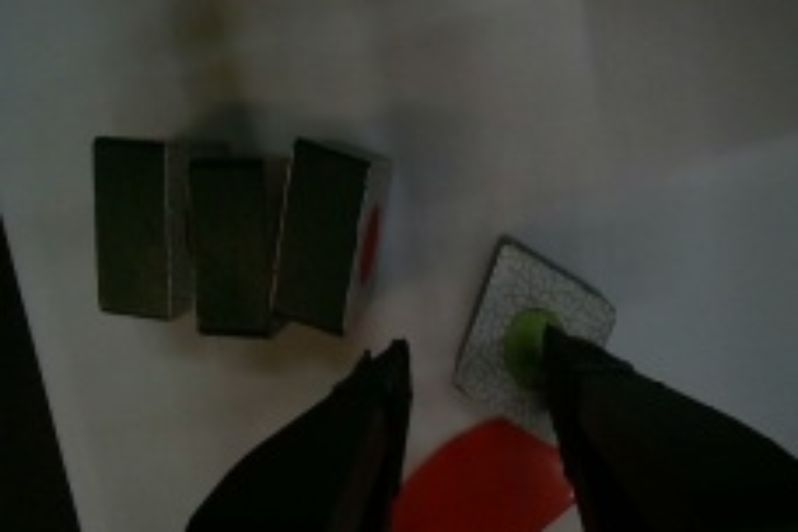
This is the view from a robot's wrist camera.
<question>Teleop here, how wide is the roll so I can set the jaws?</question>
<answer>about 2.4 cm</answer>
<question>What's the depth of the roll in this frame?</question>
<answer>about 15.2 cm</answer>
